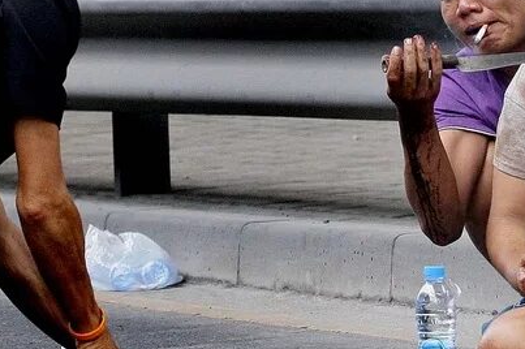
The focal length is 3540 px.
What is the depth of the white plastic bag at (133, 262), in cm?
1060.4
